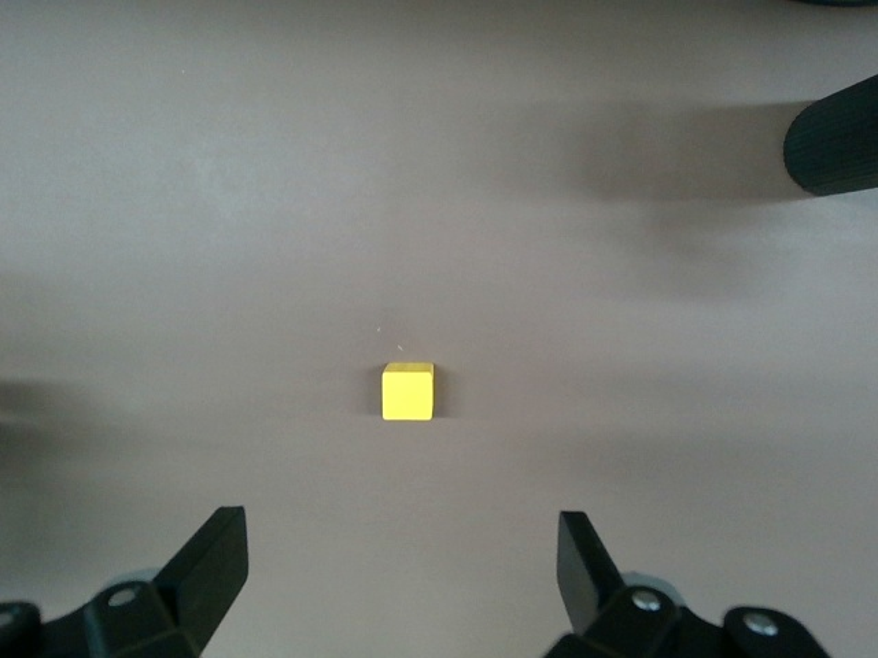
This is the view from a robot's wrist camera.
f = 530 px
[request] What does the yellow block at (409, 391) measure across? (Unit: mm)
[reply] It's about 52 mm across.
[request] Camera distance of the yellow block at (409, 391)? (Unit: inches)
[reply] It's 20.9 in away.
